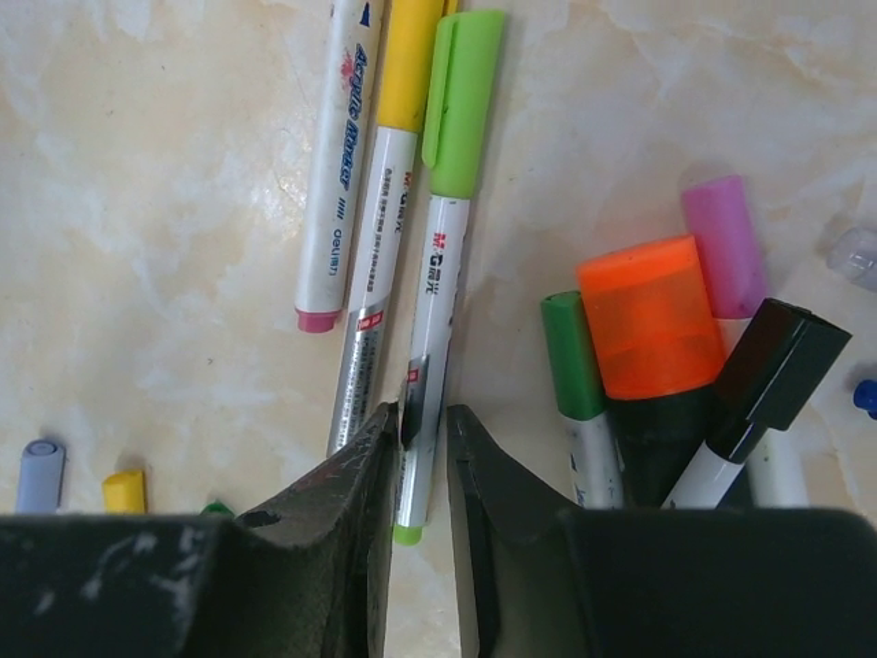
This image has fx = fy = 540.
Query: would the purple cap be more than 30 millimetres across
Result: no
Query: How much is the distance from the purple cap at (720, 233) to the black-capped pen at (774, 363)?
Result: Somewhere around 29 millimetres.
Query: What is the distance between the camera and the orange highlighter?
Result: I'd say 117 millimetres.
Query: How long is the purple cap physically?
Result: Maybe 30 millimetres.
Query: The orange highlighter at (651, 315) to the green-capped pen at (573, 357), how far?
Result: Roughly 21 millimetres.
